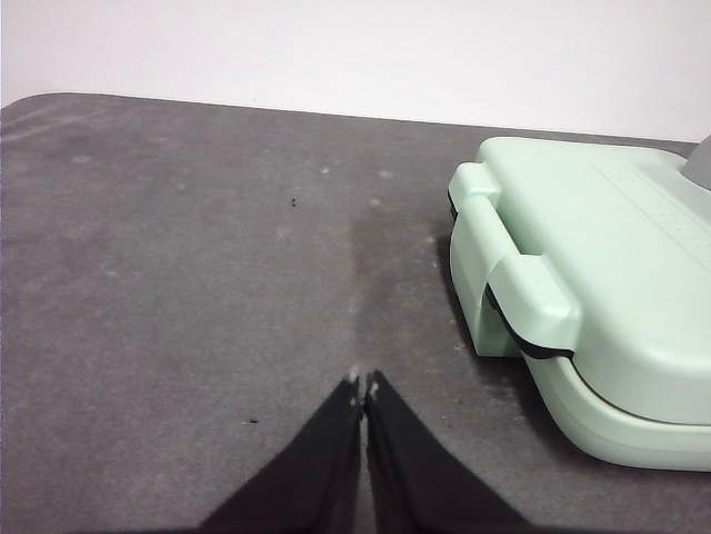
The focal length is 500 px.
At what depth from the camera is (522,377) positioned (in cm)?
29.6

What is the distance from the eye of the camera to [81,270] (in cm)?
34.2

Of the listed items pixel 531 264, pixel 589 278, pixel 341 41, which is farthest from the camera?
pixel 341 41

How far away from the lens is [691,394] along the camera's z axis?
19.3 cm

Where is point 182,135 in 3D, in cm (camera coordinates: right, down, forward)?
(-20.4, -14.9, 57.0)

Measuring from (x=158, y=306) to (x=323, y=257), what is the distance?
12.3 centimetres

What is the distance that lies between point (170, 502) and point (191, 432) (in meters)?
0.036

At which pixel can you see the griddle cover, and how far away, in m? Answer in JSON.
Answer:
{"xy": [600, 279], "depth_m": 0.229}

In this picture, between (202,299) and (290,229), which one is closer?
(202,299)

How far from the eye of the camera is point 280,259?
0.375 meters

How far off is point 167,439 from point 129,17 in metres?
0.568

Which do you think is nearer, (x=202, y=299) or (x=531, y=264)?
(x=531, y=264)

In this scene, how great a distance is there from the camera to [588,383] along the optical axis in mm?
213

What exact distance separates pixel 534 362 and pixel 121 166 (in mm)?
417

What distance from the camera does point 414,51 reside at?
0.656 meters

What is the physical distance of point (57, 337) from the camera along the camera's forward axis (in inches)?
11.36

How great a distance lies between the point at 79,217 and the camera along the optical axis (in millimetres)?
399

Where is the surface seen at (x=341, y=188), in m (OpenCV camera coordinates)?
(-0.022, -0.077, 0.492)
